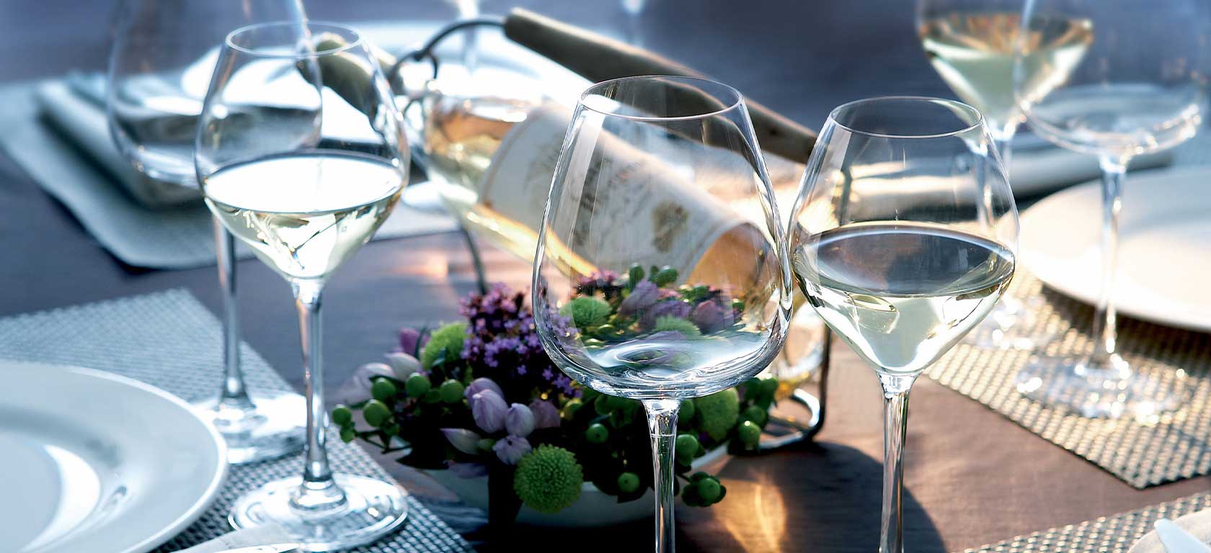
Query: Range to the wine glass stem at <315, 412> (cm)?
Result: 87.5
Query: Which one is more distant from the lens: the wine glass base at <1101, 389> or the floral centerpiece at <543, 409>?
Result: wine glass base
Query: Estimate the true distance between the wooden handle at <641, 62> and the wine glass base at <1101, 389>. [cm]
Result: 29.5
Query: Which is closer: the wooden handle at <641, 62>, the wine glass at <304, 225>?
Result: wine glass
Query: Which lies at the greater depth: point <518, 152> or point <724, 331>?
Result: point <518, 152>
